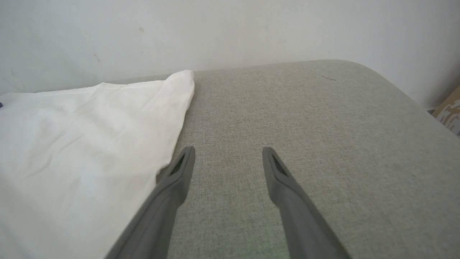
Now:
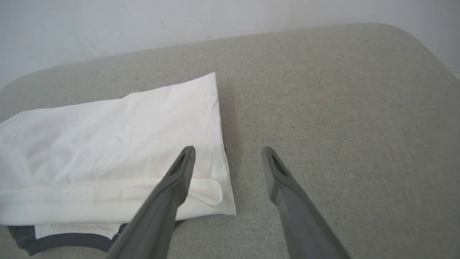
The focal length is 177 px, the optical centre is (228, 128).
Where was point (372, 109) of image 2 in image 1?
[364, 178]
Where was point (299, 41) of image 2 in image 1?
[256, 79]
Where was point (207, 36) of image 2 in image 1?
[155, 71]
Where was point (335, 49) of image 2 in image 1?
[299, 90]
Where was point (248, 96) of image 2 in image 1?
hidden
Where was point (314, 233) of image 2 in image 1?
on the gripper
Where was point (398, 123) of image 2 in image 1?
[402, 199]
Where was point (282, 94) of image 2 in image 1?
[234, 157]
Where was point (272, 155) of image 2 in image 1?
on the gripper
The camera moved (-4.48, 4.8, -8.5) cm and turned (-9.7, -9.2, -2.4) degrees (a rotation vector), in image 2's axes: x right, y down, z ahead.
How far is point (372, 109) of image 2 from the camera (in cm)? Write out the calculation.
Match in image 1: (364, 178)
Lens distortion: small
Without the rotation = (364, 178) rotated by (9.7, 9.2, 2.4) degrees = (407, 159)
Disparity in y = 159 − 109 = 50 px
Pixels from centre = 159 − 128 = 31 px
Depth = (focal length × move down − pixels from centre × move ahead) ÷ disparity = (177 × 4.8 − 31 × (-8.5)) ÷ 50 = (849.6 − (-263.5)) ÷ 50 = 1113.1 ÷ 50 = 22.3 cm
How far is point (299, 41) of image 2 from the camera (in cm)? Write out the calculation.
Match in image 1: (256, 79)
Lens distortion: small
Without the rotation = (256, 79) rotated by (9.7, 9.2, 2.4) degrees = (292, 44)
Disparity in x = 292 − 299 = -7 px, too small to triangulate
Estimated depth ≈ 33.3 cm
